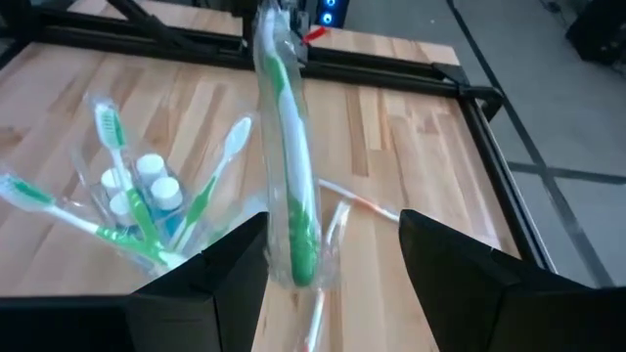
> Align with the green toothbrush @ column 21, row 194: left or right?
left
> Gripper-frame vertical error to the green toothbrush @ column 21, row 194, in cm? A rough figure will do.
down 2
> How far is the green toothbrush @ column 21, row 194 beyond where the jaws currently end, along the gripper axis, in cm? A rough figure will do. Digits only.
7
